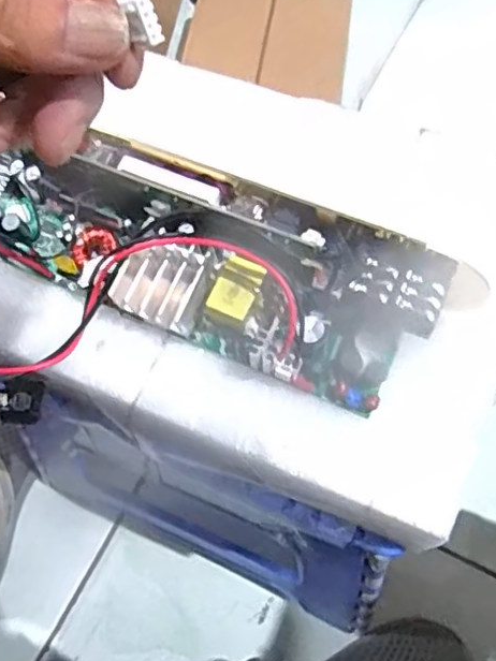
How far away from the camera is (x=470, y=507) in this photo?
0.587 meters

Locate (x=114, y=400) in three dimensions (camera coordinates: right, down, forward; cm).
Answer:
(-6.7, 3.5, 31.9)

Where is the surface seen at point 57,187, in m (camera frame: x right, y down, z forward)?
(-0.099, -0.074, 0.331)

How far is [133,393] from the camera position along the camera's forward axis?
0.318 meters

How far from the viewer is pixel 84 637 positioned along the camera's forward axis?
561 millimetres

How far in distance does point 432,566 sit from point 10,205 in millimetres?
468

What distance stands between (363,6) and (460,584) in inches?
27.99

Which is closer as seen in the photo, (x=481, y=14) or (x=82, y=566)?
(x=82, y=566)

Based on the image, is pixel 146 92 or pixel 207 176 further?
pixel 146 92

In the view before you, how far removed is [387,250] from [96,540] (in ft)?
1.419

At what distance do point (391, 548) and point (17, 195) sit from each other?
27.5 centimetres

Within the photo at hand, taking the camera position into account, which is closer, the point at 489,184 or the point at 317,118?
the point at 317,118

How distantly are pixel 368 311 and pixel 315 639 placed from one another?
1.233ft

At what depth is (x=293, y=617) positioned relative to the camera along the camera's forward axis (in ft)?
1.853

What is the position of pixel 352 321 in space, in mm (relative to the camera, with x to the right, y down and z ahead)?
(47, -4, 296)

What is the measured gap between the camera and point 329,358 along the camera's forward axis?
30.6 cm

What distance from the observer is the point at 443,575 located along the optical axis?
586 millimetres

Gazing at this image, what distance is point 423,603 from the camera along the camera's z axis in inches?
22.42

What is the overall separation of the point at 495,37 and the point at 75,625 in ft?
2.647

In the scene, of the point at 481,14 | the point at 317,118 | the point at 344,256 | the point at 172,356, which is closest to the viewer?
the point at 344,256

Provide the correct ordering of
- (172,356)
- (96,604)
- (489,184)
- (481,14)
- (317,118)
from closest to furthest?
(172,356), (317,118), (96,604), (489,184), (481,14)

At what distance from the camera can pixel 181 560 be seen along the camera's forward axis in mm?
589

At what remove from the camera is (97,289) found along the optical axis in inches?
12.62
